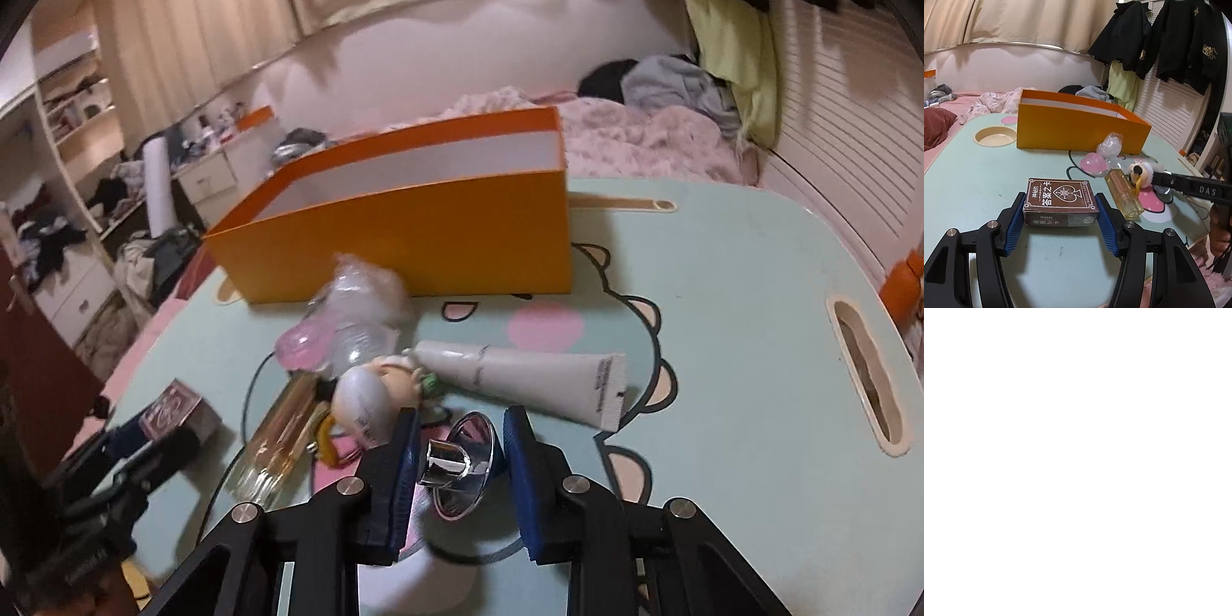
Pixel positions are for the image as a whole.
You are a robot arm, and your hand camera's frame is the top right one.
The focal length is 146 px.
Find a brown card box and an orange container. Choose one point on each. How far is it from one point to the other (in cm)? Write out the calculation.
Brown card box: pixel (1059, 201), depth ≈ 10.6 cm
Orange container: pixel (1074, 126), depth ≈ 20.6 cm
Offset across the image ≈ 8.2 cm
Depth offset = 20.6 - 10.6 = 10.0 cm
Straight-line distance = √(offset across the image² + depth offset²) = √(8.2² + 10.0²) = 12.9 cm
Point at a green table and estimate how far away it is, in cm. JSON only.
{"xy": [966, 179], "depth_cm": 13.7}
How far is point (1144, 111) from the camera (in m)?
0.944
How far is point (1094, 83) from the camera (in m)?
1.482
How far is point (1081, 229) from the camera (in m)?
0.119
